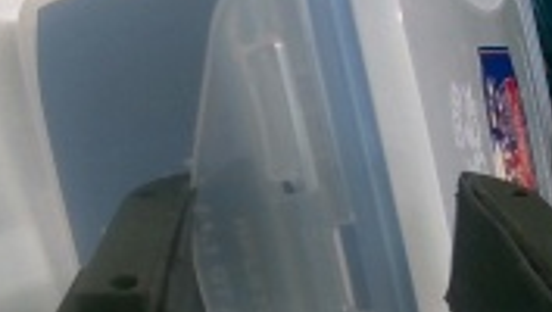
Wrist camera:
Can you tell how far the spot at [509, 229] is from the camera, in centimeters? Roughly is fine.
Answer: 8 centimeters
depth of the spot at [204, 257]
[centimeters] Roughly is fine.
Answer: 9 centimeters
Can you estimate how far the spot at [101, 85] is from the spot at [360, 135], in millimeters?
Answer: 45 millimeters
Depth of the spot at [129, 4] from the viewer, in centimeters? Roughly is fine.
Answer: 10 centimeters
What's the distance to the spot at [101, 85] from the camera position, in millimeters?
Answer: 104 millimeters
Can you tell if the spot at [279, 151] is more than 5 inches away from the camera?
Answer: no
